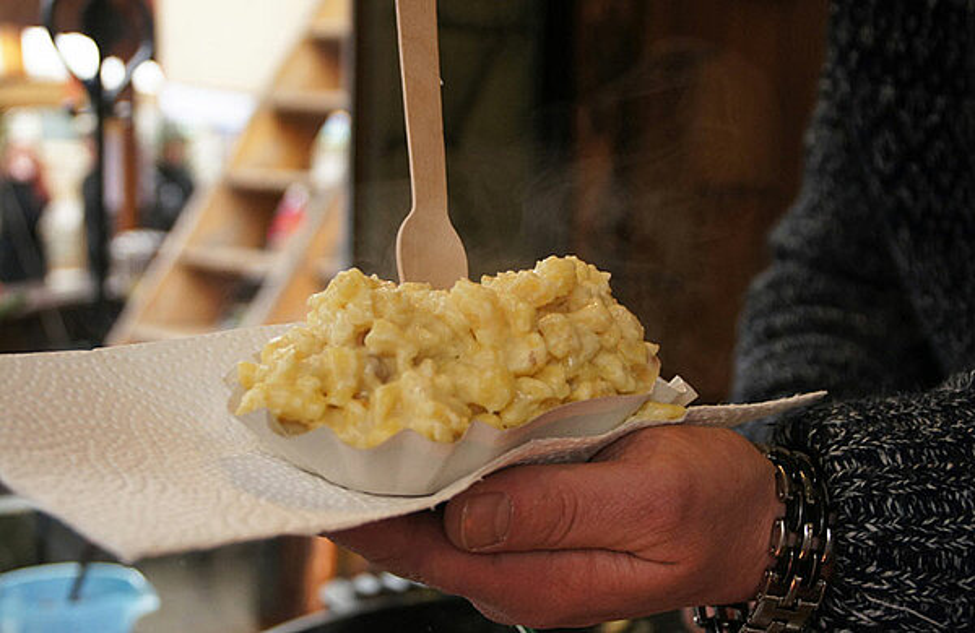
How much length does the food portion have? Answer in a sentence.

Judging from the image, the food portion is about 0.138m long.

What is the real-world size of the fluted paper tray near (436, 456) at its longest? Answer in a sentence.

A ruler laid along the fluted paper tray near (436, 456) would read about 0.142m.

depth from camera for the food portion
Answer in a sentence.

From the look of it, the food portion is 0.473m from the camera.

